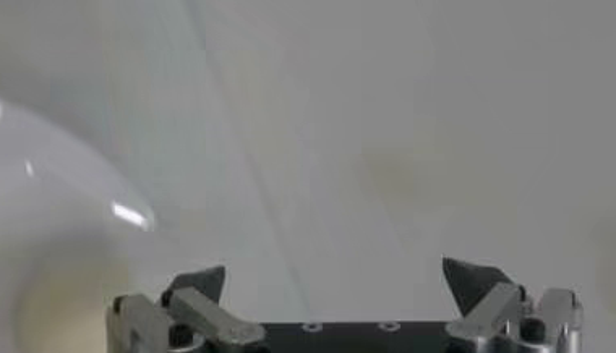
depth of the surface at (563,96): 18 in
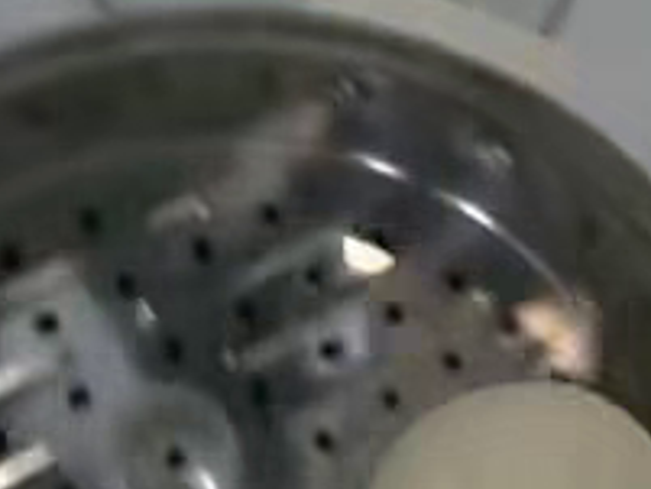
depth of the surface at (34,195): 13 in
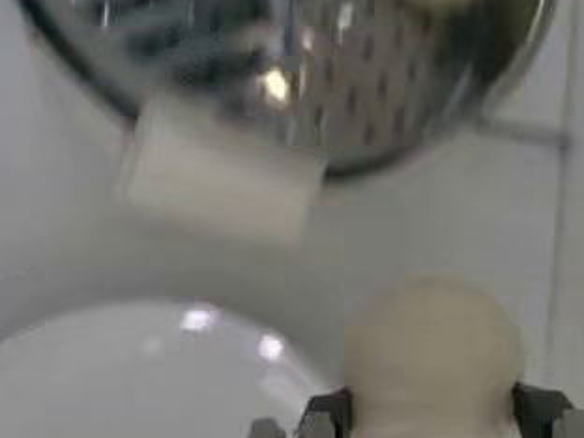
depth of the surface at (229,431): 18 in
